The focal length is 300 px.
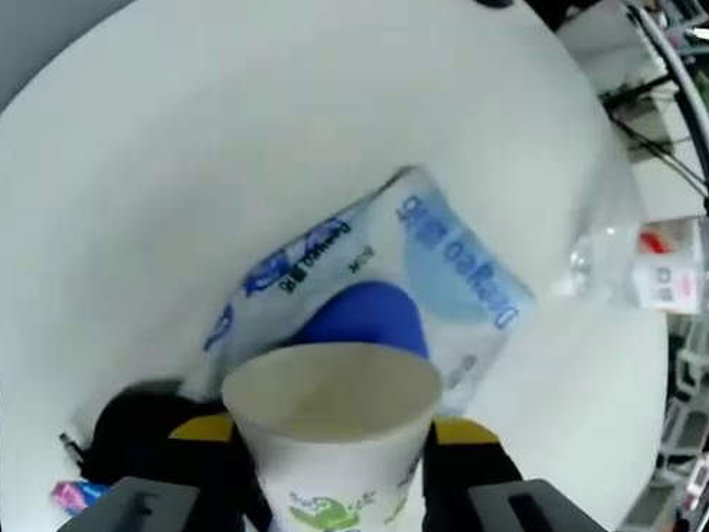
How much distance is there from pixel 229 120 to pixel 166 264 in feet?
0.262

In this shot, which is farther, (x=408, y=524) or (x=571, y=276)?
(x=571, y=276)

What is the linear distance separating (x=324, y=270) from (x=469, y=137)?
0.416 feet

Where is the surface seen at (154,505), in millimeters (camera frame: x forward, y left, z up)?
(41, 43, -53)

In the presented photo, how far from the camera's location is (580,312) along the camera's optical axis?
0.665 ft

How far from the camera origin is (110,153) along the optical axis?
11.7 centimetres

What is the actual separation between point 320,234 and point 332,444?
3.87 inches

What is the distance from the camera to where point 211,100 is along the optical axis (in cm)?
13.3

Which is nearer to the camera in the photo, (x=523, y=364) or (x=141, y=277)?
(x=141, y=277)

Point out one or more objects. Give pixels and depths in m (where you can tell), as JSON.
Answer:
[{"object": "small pink-and-blue wrapper", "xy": [75, 493]}, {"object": "paper cup", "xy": [335, 439], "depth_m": 0.063}, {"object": "clear plastic water bottle", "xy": [669, 266]}]

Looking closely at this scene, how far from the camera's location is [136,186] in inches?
4.78

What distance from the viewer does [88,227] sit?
0.113 meters

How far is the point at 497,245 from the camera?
176 mm

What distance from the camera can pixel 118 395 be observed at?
0.370 ft

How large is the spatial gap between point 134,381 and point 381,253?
14.1 cm

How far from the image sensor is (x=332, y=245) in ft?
0.461

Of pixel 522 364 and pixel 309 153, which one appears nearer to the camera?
pixel 309 153

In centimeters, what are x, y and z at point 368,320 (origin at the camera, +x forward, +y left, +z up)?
(13.9, -0.6, -2.5)
